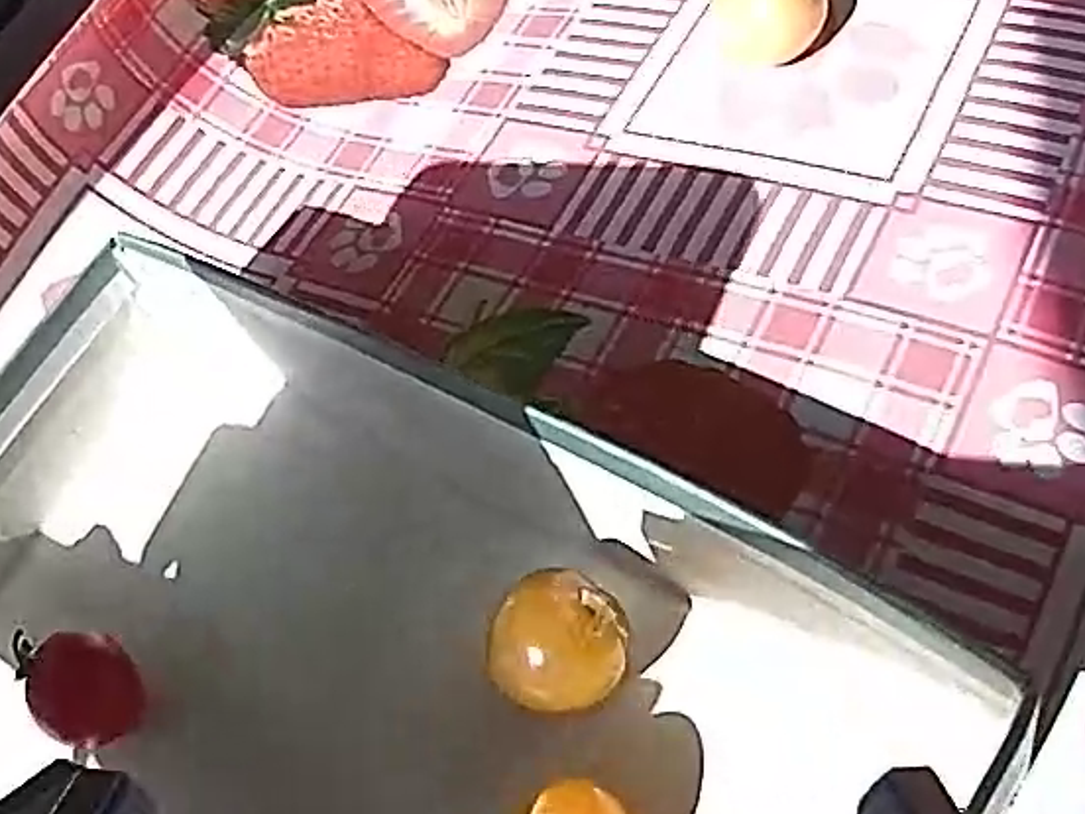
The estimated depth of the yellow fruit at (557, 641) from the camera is 179 mm.
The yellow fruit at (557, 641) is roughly 21 mm across.
